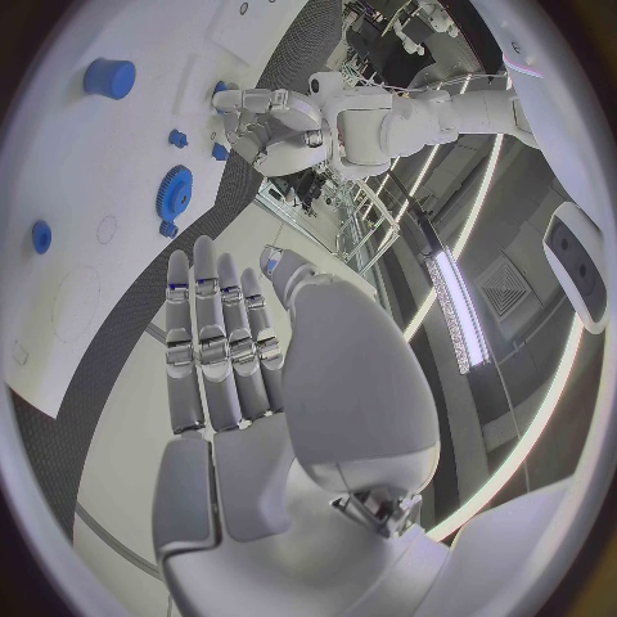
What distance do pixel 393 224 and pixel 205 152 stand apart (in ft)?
4.904

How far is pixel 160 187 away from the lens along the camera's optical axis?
0.147m

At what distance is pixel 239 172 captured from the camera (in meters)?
0.390

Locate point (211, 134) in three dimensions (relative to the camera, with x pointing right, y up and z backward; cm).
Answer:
(-13.2, 20.3, -18.3)

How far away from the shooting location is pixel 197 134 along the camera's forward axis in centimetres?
15.7

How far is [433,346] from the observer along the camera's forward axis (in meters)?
2.167

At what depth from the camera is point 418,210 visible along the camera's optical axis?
0.609 m

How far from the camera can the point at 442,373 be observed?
6.417ft

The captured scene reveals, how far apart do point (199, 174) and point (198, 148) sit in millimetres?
48

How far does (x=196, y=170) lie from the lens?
205 millimetres

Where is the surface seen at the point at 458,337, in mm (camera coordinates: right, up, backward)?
(542, -78, -459)

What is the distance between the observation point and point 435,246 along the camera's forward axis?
0.561 meters

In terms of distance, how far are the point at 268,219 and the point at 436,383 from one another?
9.038 ft

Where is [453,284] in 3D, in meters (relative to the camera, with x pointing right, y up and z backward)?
(0.560, 0.073, -0.502)

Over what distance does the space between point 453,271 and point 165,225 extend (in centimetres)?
82.1

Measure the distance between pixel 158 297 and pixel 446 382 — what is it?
292.8cm

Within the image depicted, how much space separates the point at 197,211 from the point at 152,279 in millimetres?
137

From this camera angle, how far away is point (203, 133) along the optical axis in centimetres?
16.7
